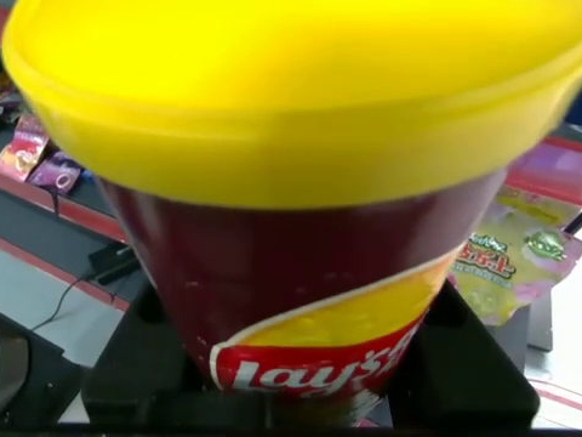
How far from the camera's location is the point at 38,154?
31.64 inches

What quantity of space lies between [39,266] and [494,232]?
1.234m

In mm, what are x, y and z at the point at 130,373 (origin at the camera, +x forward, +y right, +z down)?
(72, -30, 29)

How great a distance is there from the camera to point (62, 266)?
1121 millimetres

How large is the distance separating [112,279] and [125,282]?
0.133 feet

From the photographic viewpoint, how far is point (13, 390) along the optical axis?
1.050ft

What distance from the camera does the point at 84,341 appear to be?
111.3cm

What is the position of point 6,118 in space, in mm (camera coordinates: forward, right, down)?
(885, -666, -235)

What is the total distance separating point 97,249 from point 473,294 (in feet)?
3.238

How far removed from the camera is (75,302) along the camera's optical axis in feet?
3.805

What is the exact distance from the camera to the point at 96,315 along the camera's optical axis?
114.0 centimetres

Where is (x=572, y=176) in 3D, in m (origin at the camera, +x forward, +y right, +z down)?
(0.275, 0.177, -0.026)

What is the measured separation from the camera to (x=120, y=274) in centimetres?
110.7

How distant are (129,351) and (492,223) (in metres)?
0.523

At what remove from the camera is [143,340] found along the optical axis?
79 millimetres

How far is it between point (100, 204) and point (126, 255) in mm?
364

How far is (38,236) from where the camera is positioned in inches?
45.91
